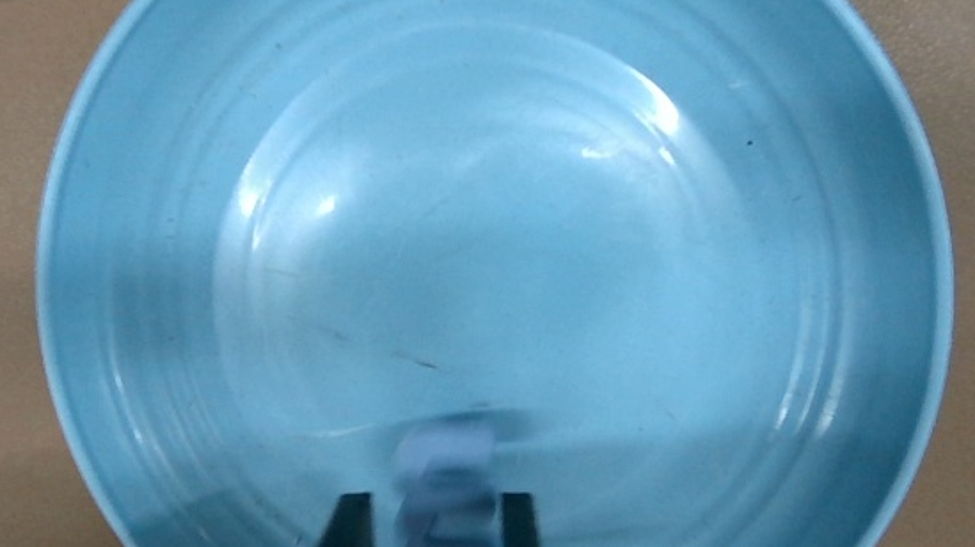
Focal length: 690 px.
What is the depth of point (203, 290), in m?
0.173
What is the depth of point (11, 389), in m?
0.193
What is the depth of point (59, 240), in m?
0.158
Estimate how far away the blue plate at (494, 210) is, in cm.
15.0
